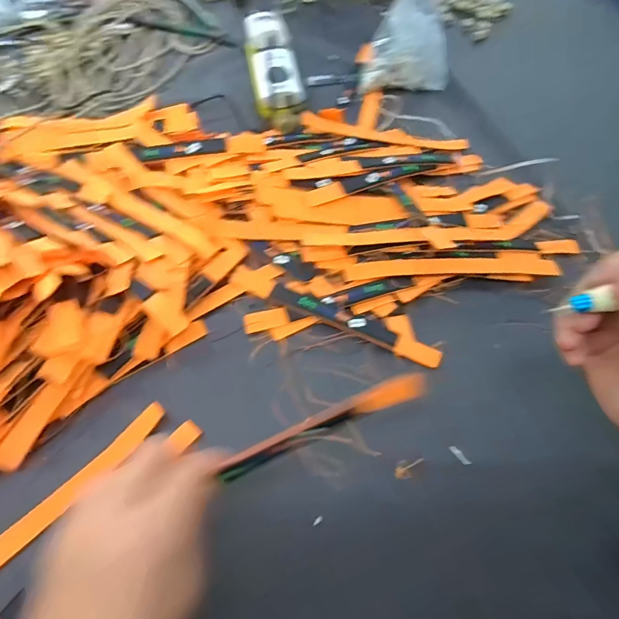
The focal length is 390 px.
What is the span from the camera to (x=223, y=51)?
64.9 cm

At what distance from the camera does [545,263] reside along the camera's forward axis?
42.4 cm

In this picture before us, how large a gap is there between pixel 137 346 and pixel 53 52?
0.571m

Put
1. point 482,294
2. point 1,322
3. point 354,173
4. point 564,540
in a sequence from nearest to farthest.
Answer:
point 564,540 < point 1,322 < point 482,294 < point 354,173

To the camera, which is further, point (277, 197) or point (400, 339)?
point (277, 197)

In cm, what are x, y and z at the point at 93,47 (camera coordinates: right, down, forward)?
(-34.8, -42.3, 63.6)

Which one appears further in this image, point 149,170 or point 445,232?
point 149,170

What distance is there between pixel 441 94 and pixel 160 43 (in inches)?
18.22

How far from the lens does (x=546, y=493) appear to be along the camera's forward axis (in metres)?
0.299

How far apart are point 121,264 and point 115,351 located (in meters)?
0.088

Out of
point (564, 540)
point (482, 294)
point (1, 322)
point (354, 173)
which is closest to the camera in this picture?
point (564, 540)

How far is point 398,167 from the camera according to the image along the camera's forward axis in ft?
1.560

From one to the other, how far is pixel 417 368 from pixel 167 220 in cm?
31.1

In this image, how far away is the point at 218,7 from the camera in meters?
0.698

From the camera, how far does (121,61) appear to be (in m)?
0.627

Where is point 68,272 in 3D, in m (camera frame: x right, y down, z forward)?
(-0.209, -0.032, 0.342)

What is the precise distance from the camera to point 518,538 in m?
0.301

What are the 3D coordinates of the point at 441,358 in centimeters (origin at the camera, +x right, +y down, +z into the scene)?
(12.4, 4.6, 37.1)

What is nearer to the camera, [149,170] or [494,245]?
[494,245]

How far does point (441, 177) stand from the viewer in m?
0.490

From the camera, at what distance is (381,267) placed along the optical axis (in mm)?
418

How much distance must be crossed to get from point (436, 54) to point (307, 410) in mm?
541

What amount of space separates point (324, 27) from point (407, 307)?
57.0cm
